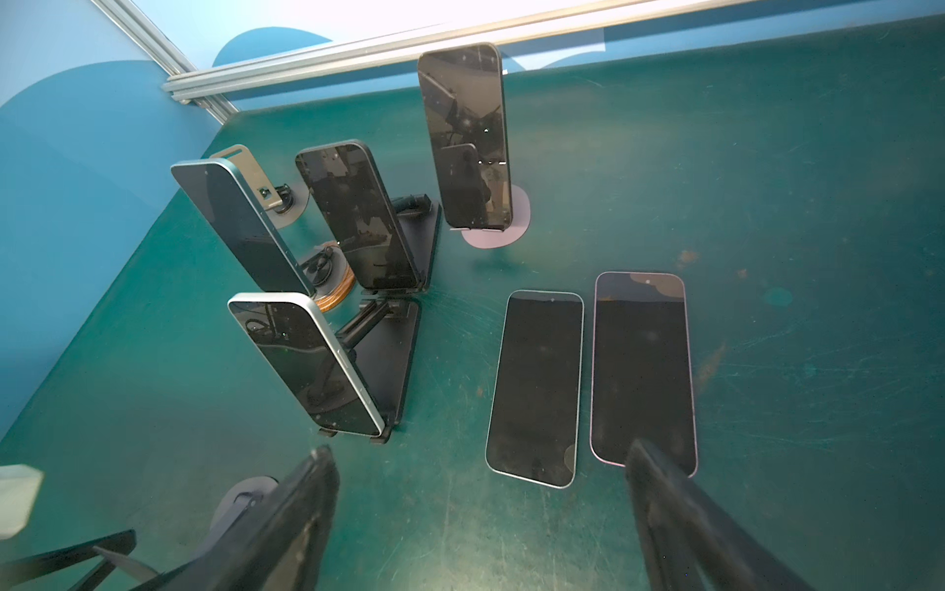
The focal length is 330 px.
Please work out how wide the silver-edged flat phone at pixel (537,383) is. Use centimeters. Just about 7.2 centimeters.
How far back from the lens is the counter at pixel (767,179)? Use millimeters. It's about 312 millimeters away.
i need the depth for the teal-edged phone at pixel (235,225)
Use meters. It's about 0.307 meters away.
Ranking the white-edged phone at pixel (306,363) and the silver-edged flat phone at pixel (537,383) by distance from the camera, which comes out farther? Farther: the silver-edged flat phone
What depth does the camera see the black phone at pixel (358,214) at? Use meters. Depth: 0.303 meters.
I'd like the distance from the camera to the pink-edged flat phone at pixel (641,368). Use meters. 0.269 meters from the camera.
